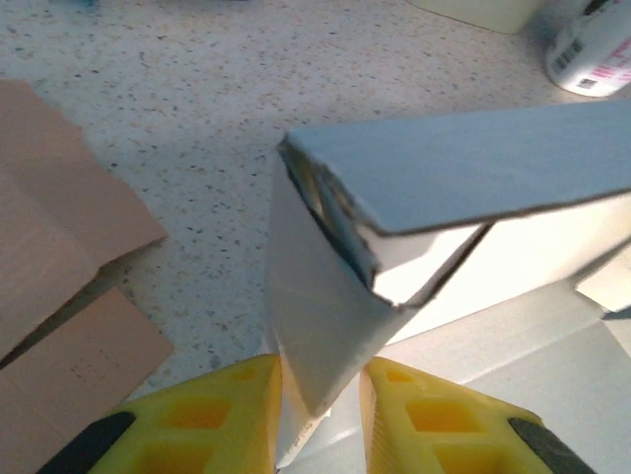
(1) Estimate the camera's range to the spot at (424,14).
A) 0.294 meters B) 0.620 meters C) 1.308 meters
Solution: A
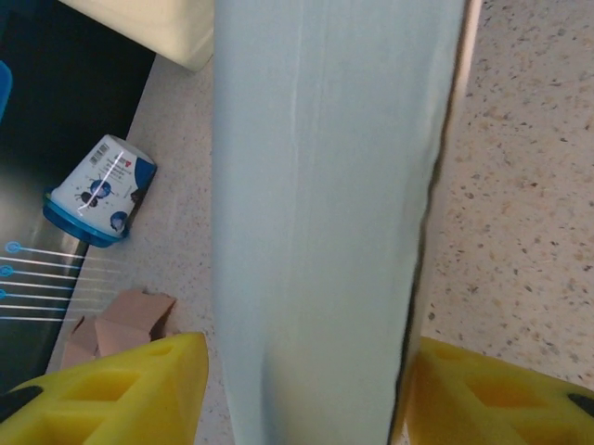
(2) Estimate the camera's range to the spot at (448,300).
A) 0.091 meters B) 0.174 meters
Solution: B
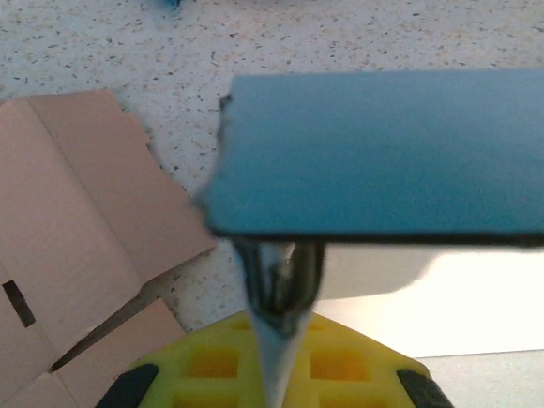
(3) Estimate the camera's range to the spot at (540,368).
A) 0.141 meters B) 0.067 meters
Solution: A
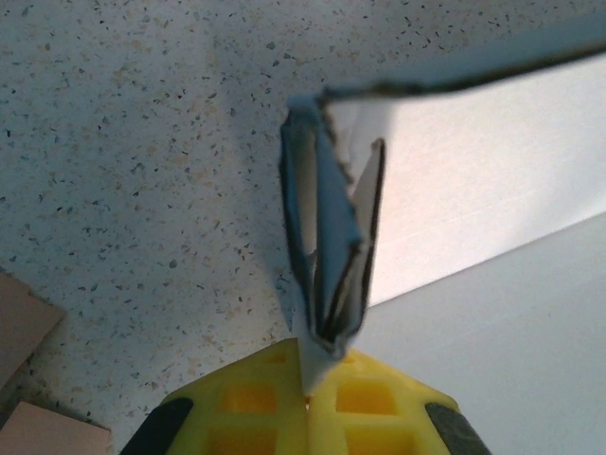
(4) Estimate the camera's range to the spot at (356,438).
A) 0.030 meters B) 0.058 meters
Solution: B
